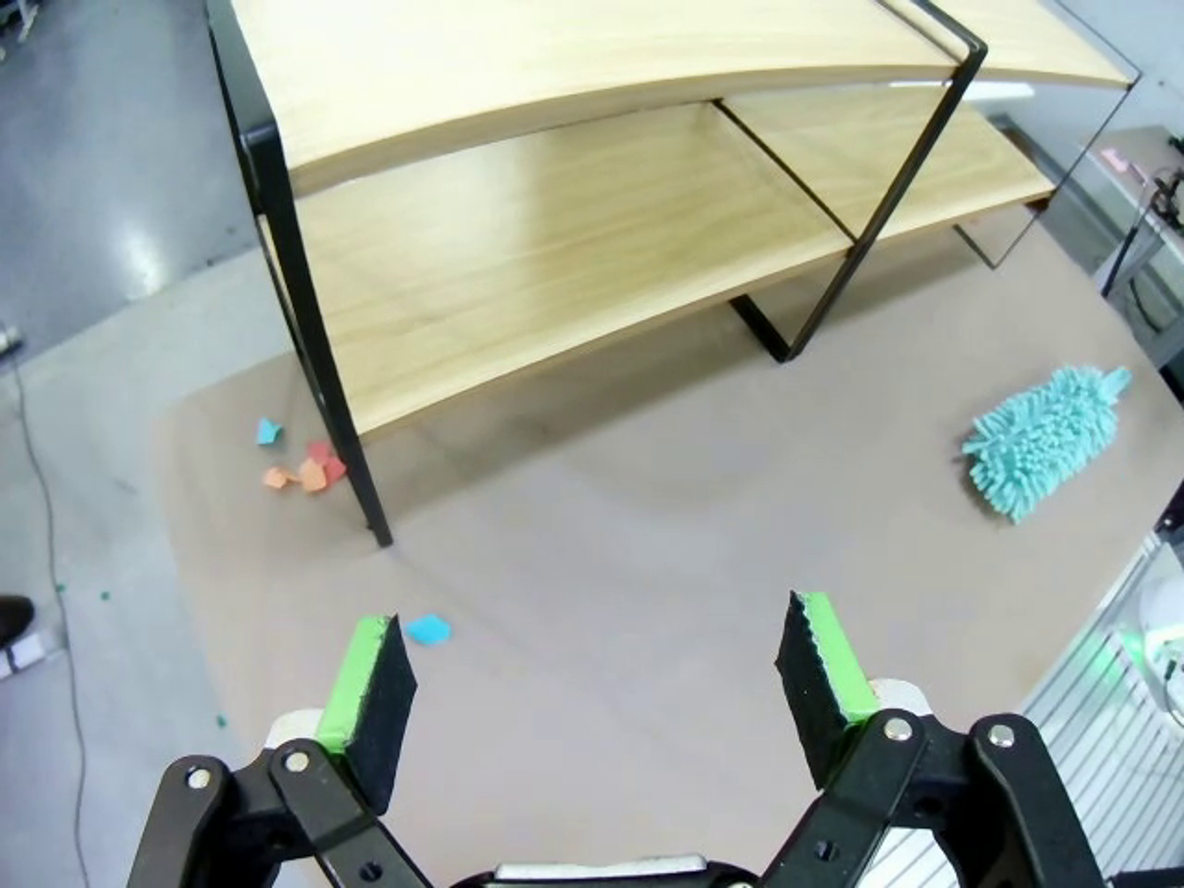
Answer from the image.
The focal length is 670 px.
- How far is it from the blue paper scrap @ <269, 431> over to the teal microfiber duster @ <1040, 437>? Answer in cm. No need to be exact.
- approx 76 centimetres
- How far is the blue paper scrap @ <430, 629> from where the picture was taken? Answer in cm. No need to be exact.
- 47 centimetres.
